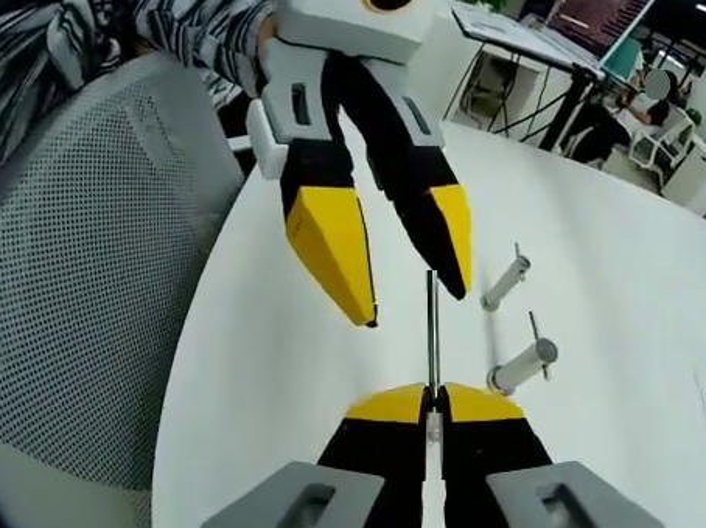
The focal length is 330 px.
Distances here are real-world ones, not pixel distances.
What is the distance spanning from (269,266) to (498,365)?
20.8 cm

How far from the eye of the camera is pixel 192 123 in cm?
26.4

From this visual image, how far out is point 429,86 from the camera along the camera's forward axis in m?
1.673

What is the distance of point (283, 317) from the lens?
0.250 meters

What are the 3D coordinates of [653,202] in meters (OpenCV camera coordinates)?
(0.657, -0.127, 0.492)

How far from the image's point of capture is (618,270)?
33.4 cm

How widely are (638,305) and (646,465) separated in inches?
8.46

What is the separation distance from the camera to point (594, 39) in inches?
14.36

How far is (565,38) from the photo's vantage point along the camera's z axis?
0.458 m

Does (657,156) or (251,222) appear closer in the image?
(251,222)

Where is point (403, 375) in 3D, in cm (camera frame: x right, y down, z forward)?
(3.5, 8.3, 23.3)

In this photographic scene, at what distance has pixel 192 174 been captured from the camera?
0.896 ft

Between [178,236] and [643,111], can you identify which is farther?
[643,111]

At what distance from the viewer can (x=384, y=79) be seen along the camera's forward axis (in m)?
0.150

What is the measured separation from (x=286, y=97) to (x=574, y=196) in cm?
48.4

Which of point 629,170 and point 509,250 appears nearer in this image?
point 509,250

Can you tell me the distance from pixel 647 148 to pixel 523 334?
2.511 m
